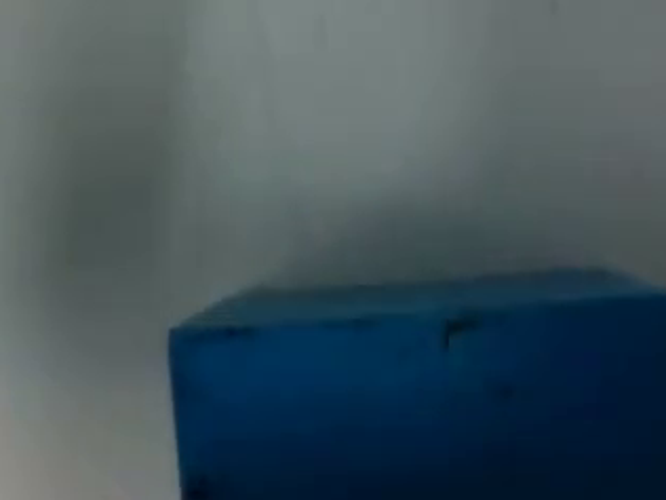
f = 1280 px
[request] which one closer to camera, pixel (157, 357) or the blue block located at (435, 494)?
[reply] the blue block located at (435, 494)
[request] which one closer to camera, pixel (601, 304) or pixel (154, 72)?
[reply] pixel (601, 304)
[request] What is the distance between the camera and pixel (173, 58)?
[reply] 17.9 centimeters
